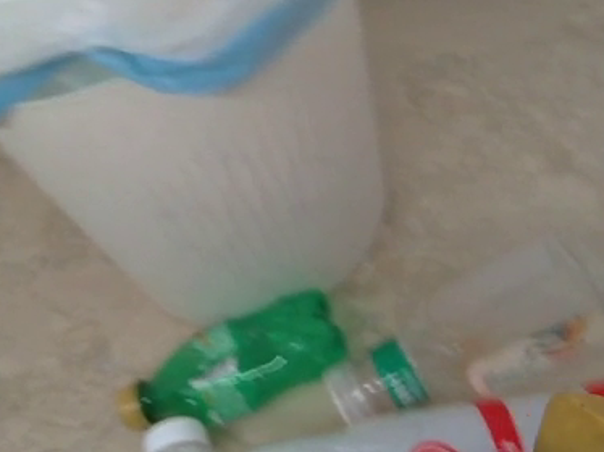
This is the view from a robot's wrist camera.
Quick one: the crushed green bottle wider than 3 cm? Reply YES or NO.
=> YES
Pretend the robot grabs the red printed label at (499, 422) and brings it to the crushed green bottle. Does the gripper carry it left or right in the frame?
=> left
